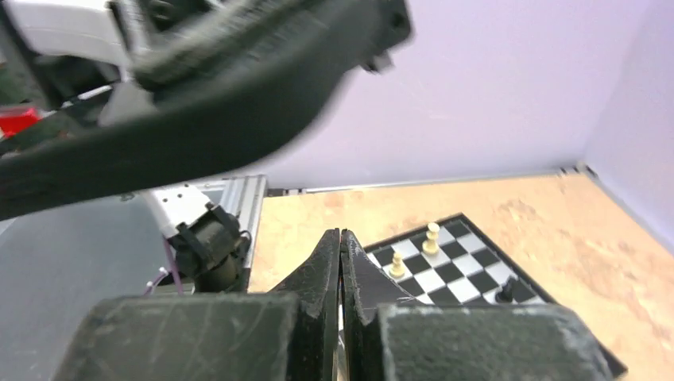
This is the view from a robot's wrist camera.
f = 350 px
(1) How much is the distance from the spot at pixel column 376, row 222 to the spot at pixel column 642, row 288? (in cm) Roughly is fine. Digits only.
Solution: 43
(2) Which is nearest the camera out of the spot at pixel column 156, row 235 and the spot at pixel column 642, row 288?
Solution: spot at pixel column 642, row 288
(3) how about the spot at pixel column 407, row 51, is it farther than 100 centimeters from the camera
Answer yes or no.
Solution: No.
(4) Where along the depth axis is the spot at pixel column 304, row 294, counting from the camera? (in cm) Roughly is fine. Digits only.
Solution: 8
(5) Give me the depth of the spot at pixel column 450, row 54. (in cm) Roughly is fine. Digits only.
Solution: 64
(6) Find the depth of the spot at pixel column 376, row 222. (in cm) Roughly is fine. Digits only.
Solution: 66
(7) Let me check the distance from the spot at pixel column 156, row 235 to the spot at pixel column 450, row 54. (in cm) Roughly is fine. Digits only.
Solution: 65
